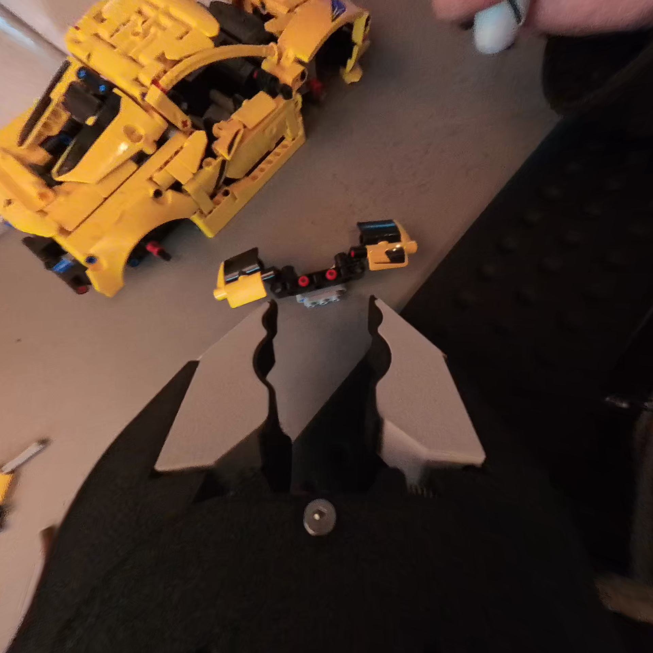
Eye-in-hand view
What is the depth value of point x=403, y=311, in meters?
Its depth is about 0.162 m.
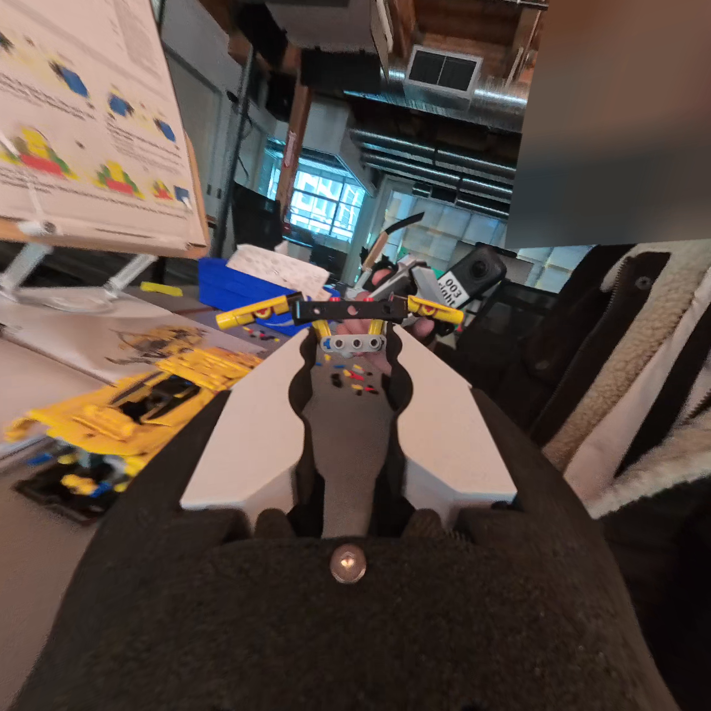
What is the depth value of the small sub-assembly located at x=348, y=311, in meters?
Its depth is about 0.137 m.
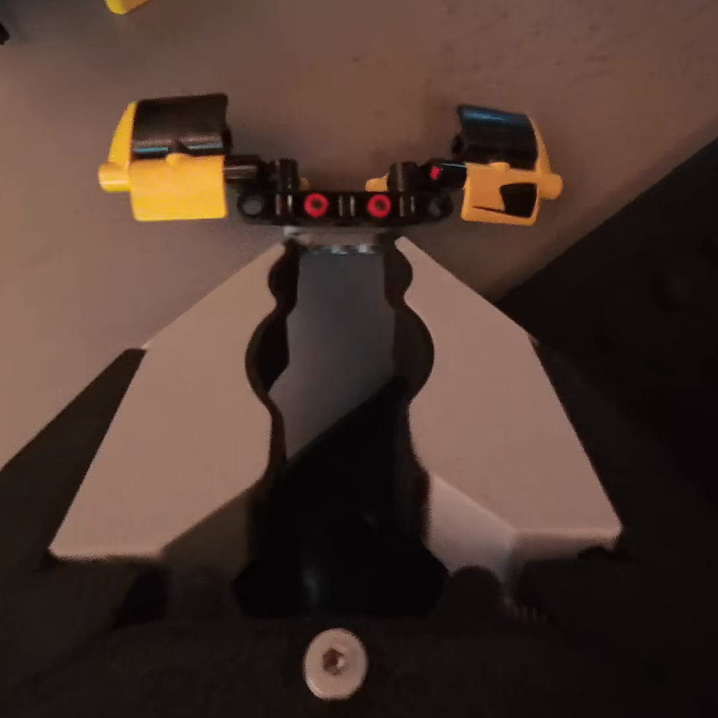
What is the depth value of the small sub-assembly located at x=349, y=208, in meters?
Its depth is about 0.130 m.
